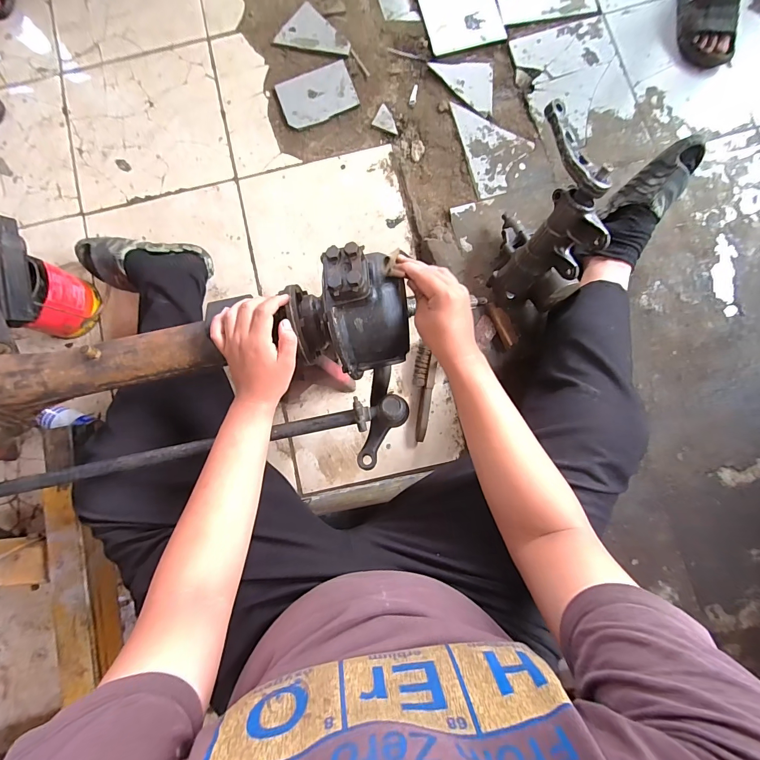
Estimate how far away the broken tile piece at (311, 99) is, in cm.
90.9
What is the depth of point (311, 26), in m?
0.91
